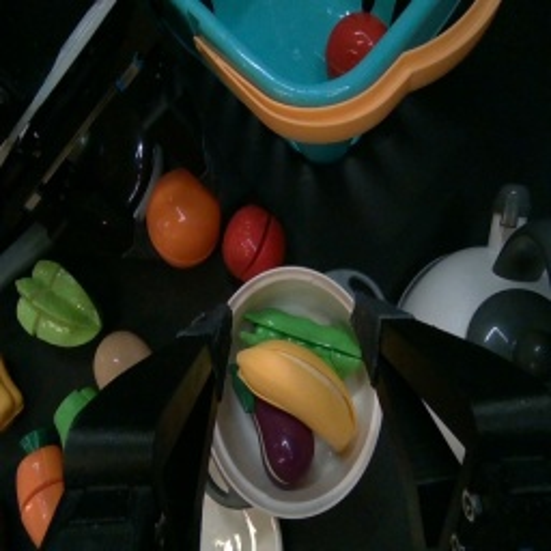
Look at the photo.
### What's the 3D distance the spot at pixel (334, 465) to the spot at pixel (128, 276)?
8.6 inches

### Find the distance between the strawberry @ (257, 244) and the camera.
10.2 inches

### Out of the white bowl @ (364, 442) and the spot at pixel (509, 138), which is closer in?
The white bowl @ (364, 442)

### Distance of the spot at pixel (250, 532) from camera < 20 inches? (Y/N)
Y

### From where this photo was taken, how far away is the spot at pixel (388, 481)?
9.3 inches

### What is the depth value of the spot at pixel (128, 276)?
12.3 inches

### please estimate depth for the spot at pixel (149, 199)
10.8 inches

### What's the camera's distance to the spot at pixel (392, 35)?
6.6 inches

